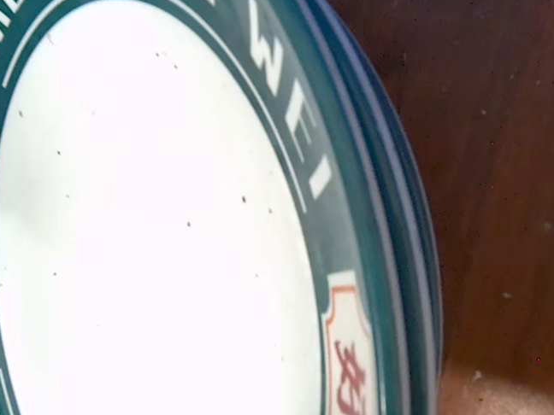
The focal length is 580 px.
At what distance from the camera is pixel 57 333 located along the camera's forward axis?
18.9 cm

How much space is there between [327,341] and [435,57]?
0.080 m

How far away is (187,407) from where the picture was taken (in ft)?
0.496

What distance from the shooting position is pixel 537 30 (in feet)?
0.422

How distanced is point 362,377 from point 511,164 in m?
0.076

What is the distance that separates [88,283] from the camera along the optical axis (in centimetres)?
17.7

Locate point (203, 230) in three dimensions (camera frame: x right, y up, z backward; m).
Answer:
(-0.017, -0.006, -0.141)

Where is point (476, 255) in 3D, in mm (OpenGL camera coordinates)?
(49, -12, -138)

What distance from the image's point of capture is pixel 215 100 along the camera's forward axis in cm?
12.9

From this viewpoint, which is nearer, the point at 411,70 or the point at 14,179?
the point at 411,70

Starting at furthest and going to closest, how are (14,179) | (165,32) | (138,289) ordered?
(14,179) > (138,289) > (165,32)

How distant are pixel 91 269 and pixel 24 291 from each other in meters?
0.037

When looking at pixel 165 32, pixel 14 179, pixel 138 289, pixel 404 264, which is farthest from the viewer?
pixel 14 179

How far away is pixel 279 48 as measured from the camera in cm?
9.0

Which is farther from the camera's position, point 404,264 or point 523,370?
point 523,370

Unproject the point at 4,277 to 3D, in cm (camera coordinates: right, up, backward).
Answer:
(-9.2, -2.4, -20.1)

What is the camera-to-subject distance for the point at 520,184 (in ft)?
0.434

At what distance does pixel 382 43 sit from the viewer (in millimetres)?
147

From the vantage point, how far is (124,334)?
16.9cm

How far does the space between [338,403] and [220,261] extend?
0.059 m

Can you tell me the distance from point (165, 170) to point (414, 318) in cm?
8.4
